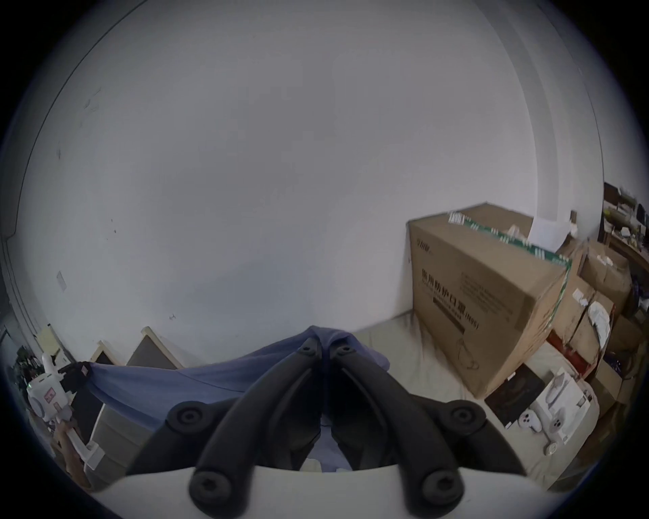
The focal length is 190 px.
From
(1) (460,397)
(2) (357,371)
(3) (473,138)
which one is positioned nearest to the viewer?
(2) (357,371)

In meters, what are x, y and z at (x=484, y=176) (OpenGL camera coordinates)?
(0.872, 0.452, -0.740)

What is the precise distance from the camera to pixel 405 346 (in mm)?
793

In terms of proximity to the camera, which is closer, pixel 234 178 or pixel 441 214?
pixel 234 178

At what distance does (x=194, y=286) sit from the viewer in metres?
0.752

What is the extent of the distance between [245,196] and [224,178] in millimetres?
110

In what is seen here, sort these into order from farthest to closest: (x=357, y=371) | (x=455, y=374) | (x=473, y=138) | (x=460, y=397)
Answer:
(x=473, y=138) > (x=455, y=374) > (x=460, y=397) > (x=357, y=371)

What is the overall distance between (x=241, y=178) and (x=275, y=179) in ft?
0.424

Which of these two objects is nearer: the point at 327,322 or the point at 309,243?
the point at 309,243

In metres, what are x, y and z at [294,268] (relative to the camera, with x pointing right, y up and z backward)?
(-0.125, -0.035, -0.794)

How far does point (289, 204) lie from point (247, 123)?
356mm

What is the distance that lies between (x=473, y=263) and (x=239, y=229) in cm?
81.2

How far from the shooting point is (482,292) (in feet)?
1.397

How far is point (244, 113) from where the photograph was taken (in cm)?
52.6

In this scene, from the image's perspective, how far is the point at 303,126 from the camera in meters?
0.583

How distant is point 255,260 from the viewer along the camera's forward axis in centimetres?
75.5

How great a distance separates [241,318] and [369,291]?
0.637 m

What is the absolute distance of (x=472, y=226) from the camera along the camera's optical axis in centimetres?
62.2

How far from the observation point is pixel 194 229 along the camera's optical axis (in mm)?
662

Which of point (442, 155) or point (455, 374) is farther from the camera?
point (442, 155)

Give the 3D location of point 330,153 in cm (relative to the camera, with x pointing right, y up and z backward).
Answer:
(2.2, 39.0, -63.6)

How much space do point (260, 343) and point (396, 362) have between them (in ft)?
2.252

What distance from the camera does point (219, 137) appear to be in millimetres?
545
